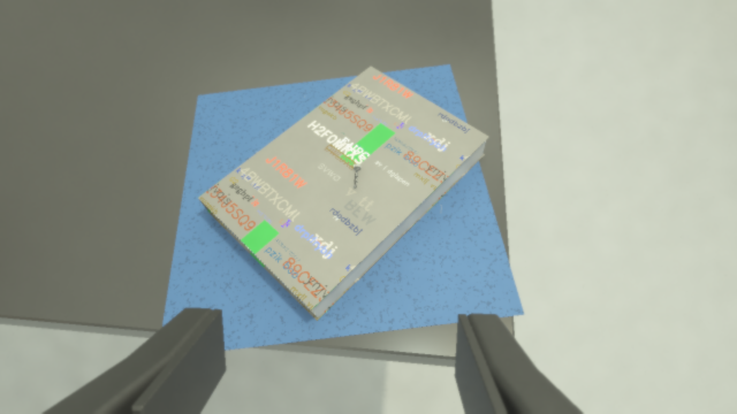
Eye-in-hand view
### Does the book at pixel (x=318, y=193) lie farther from the camera than point (x=386, y=408)? True or false?
False.

### distance from camera to the bolt at pixel (x=356, y=174) in centimeters?
39.4 centimeters.

### Distance from camera to point (x=608, y=140): does it exceed 300 centimeters? True or false?
False.

